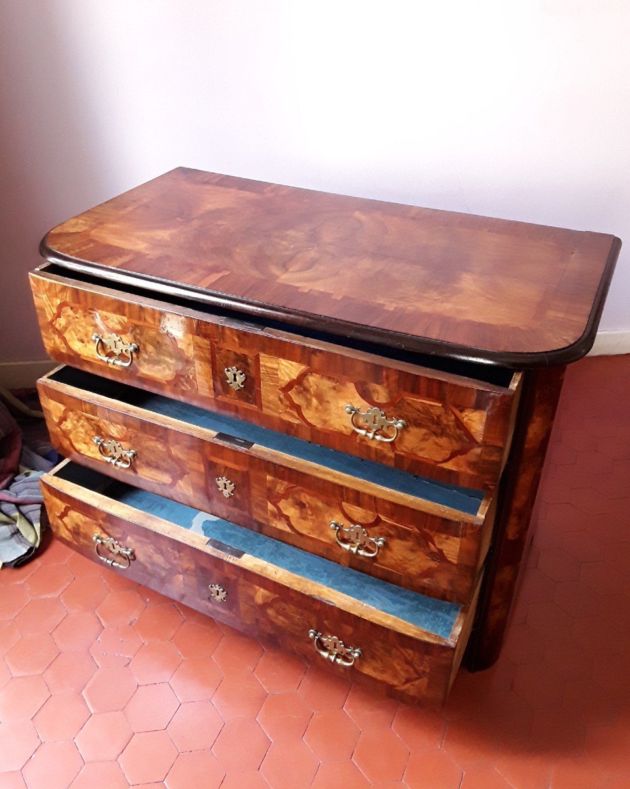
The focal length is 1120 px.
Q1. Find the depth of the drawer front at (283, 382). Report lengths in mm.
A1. 2111 mm

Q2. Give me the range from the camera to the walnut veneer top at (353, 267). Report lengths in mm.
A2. 2212 mm

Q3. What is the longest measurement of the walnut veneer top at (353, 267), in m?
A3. 1.094 m

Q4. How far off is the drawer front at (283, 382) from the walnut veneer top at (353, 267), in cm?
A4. 28.5 cm

